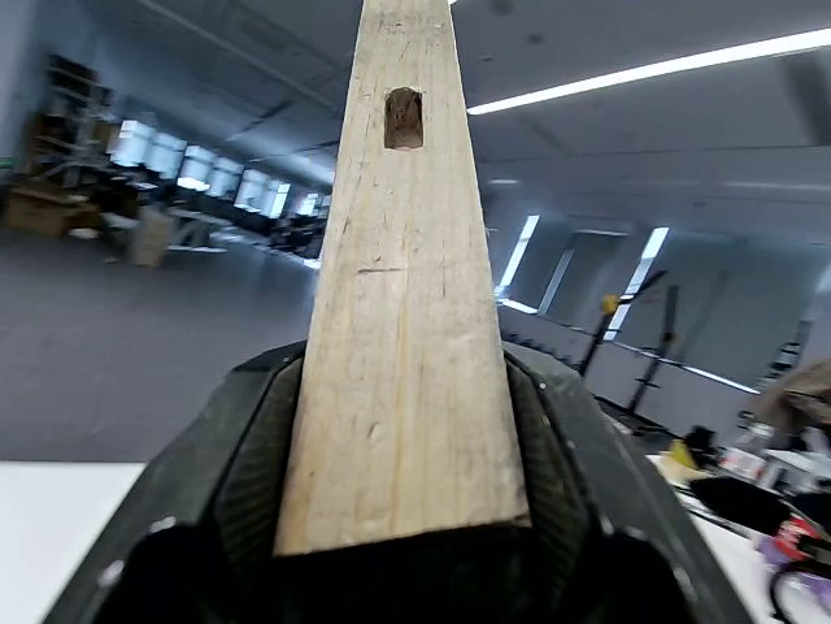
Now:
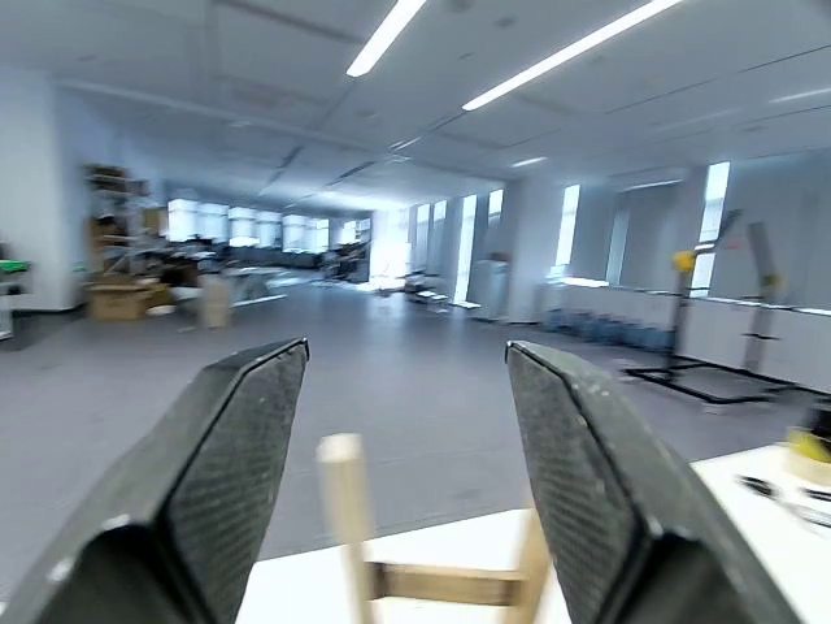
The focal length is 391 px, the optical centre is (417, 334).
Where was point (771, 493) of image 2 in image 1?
hidden
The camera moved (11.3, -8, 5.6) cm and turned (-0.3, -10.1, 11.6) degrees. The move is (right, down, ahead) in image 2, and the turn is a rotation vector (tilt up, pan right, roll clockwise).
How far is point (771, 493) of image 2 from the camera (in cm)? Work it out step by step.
In image 1: hidden, so can't triangulate
Estimated depth ≈ 72.0 cm
